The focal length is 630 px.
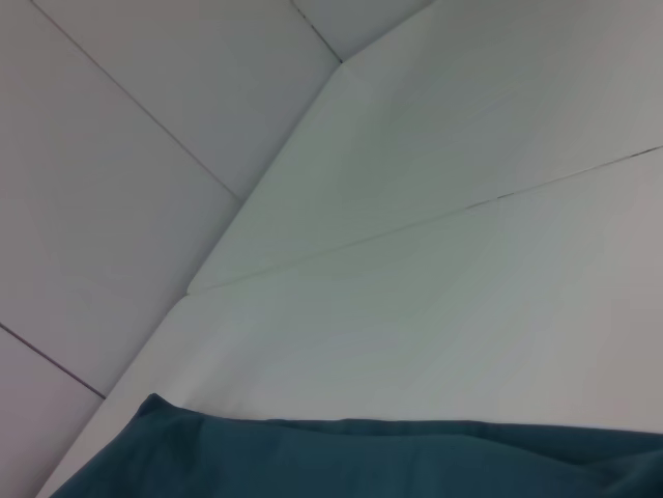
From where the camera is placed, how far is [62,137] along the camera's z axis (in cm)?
87.4

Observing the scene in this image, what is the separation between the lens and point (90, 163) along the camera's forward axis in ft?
2.938

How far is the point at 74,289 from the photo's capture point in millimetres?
863

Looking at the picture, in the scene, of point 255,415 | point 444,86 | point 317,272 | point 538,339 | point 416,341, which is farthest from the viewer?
point 444,86

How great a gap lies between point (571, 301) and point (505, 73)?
0.363 metres

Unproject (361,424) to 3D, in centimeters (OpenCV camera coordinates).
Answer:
(1.6, 11.6, 42.2)

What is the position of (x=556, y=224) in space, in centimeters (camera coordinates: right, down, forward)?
(14.8, -1.9, 42.6)

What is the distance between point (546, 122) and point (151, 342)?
0.615m

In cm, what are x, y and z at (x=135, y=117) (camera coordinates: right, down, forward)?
(-30.2, -20.1, 94.5)

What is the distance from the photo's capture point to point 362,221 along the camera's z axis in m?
0.657

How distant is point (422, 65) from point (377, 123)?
113mm

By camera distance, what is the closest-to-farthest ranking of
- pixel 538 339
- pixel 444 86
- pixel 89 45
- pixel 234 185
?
pixel 538 339 < pixel 444 86 < pixel 89 45 < pixel 234 185

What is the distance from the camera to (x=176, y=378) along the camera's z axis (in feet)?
2.395

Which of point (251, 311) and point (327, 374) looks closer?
point (327, 374)

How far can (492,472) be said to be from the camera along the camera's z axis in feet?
1.042

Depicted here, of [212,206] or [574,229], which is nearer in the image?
[574,229]

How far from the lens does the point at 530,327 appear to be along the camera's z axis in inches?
14.83

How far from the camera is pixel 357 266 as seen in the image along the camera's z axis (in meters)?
0.592

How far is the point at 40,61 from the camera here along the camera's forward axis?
0.861m

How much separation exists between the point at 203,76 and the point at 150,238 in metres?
0.284

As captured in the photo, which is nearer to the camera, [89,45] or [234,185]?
[89,45]

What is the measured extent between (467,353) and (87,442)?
58.7cm

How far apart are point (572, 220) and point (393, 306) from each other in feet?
0.499
